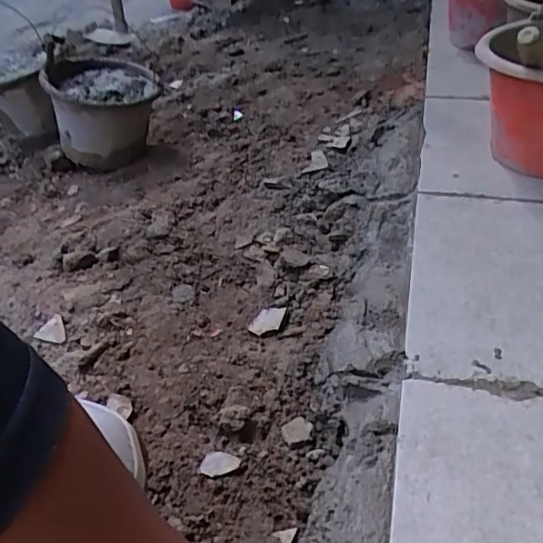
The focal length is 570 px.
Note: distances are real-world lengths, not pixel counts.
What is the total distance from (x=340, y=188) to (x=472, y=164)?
24.3 cm

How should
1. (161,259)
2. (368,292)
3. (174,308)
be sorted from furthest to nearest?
(161,259) → (174,308) → (368,292)

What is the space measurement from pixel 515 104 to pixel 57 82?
1.021 m

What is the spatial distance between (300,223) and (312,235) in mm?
49

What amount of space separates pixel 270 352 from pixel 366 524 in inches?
13.52

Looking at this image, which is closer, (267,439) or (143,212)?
(267,439)

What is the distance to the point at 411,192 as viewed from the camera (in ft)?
3.209

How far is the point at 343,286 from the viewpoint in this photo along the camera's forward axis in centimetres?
90.4

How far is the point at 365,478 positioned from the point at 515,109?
29.06 inches

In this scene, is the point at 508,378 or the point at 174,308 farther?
the point at 174,308

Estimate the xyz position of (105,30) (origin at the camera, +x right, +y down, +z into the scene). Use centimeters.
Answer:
(-68.1, -99.3, 236.1)

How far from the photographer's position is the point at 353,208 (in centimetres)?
105.9

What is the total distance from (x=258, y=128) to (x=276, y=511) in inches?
39.98

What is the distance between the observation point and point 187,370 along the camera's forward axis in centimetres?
82.4

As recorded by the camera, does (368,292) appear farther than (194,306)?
No

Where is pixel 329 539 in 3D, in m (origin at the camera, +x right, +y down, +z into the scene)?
(0.054, 0.251, 0.538)

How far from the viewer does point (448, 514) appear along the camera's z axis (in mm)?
535

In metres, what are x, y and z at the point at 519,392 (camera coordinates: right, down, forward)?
(0.276, 0.134, 0.640)

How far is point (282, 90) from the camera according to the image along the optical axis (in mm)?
1559

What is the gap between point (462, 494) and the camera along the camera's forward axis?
1.807 ft

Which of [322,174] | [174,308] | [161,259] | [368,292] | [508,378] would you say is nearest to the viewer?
[508,378]

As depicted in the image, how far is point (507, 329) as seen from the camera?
72.5 centimetres

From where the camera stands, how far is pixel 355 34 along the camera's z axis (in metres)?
2.004
